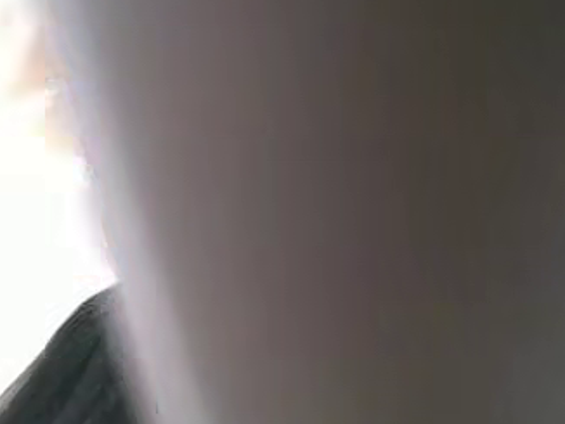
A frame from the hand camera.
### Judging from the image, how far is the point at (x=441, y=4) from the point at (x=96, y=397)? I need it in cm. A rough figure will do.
That's roughly 5 cm.

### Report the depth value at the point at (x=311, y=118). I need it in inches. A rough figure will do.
The camera is 2 in from the point at (x=311, y=118).

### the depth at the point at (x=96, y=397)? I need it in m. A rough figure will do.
Looks like 0.07 m.

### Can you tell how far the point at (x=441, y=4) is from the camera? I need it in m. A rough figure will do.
Estimated at 0.04 m.

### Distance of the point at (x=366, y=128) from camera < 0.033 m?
no

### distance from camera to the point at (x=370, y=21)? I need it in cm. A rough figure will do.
It's about 4 cm away.

